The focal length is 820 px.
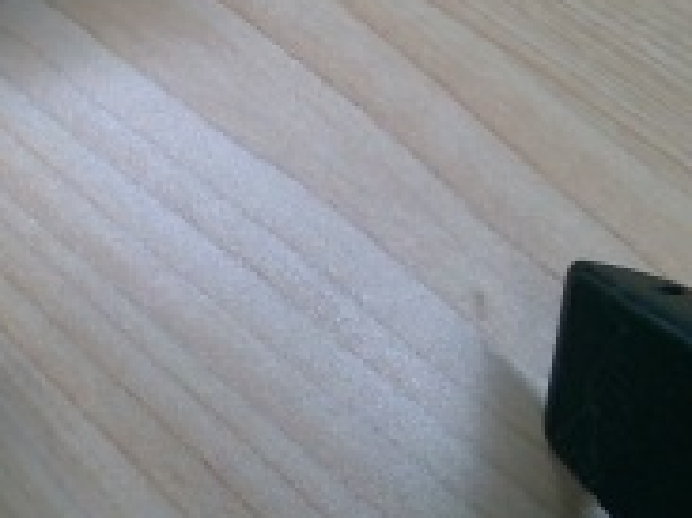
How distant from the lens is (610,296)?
0.090 meters

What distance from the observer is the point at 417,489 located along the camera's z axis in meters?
0.104

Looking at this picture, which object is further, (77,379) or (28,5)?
(28,5)

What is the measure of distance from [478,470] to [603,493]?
1.8 cm

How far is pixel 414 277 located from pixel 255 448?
3.3cm

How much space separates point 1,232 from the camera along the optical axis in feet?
0.351

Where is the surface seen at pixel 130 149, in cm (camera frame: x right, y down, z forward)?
(-3.2, -1.6, 11.7)

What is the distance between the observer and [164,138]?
0.119m

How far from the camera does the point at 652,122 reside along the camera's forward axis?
137 millimetres

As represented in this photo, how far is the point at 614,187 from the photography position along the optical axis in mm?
130

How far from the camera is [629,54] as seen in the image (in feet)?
0.469

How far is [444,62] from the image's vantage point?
0.444 feet

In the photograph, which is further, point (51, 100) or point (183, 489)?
point (51, 100)

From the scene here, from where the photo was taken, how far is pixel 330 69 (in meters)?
0.131

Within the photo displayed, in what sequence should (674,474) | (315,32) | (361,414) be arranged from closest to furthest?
(674,474), (361,414), (315,32)

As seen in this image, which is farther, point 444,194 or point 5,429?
point 444,194

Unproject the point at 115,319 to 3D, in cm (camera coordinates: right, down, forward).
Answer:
(-3.0, 0.8, 10.5)

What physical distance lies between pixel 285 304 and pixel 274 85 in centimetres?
3.7

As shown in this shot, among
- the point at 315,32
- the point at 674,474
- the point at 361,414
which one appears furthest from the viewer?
the point at 315,32

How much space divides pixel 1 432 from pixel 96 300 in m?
0.021

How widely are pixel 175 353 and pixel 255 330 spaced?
11 millimetres

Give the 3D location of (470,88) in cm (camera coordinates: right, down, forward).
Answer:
(1.8, -2.6, 13.4)

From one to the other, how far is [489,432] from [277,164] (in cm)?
4.6
